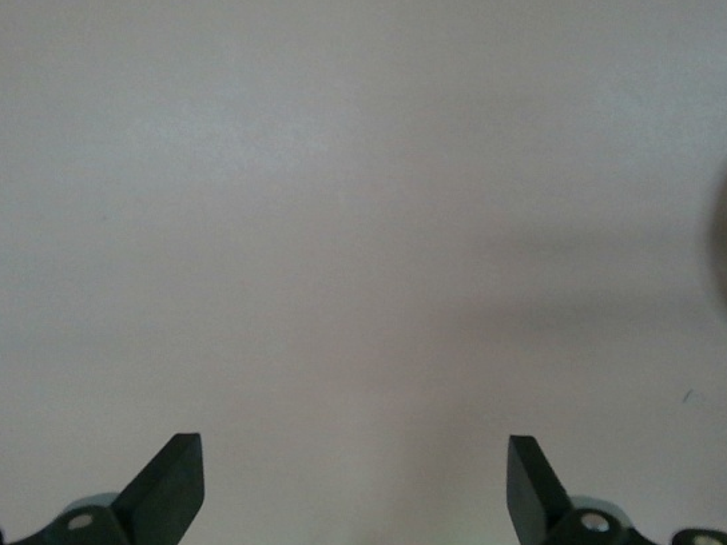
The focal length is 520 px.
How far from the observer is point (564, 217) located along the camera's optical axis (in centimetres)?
59.8

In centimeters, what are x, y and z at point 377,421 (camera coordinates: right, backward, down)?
(1.8, -66.1, 19.0)

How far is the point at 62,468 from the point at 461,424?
0.533m

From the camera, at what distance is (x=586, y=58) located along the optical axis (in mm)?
566

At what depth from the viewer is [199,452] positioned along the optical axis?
0.155 meters

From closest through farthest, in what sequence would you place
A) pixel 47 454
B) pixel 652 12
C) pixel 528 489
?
pixel 528 489
pixel 652 12
pixel 47 454

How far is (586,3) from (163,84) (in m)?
0.486

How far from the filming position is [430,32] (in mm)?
573

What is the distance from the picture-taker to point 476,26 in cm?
56.8

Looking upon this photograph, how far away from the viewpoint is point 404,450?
0.666m

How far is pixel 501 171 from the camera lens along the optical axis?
0.594 m

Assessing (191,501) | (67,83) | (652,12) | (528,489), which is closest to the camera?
(528,489)

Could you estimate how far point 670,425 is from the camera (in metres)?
0.635

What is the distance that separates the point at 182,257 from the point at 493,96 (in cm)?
41.4

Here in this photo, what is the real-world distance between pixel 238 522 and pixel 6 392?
0.348 m

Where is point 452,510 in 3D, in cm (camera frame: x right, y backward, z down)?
(11.7, -67.6, 31.4)

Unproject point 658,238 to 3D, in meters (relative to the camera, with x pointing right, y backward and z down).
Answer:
(0.350, -0.596, -0.040)

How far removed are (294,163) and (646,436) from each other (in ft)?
1.819

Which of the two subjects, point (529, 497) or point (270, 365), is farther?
point (270, 365)

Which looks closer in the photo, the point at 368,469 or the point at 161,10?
the point at 161,10

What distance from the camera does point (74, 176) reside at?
63.3 centimetres

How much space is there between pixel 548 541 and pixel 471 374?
55.6cm
